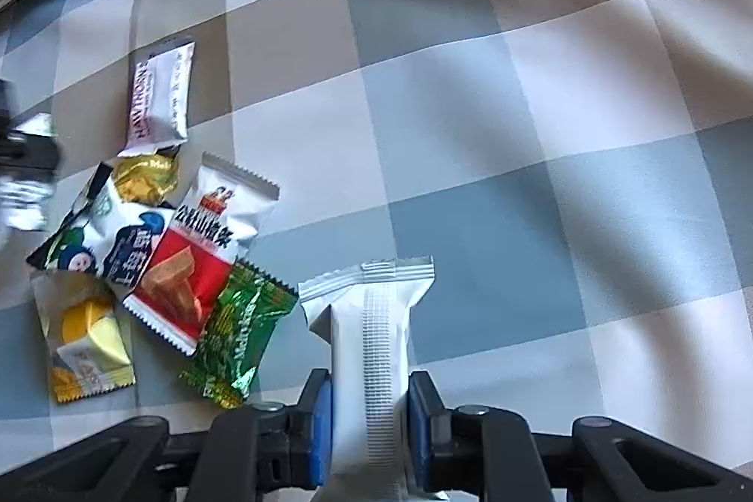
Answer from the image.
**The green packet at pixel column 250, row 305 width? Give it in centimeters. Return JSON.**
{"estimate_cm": 2.5}

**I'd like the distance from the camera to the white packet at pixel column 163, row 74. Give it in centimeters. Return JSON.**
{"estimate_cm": 25.2}

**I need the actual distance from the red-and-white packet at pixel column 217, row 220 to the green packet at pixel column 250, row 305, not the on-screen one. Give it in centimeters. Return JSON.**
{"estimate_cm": 4.0}

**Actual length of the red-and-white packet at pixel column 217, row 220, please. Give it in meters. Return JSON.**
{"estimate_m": 0.078}

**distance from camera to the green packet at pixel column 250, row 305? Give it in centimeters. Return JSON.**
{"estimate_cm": 21.0}

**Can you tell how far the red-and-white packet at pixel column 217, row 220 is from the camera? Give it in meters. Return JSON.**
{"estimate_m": 0.224}

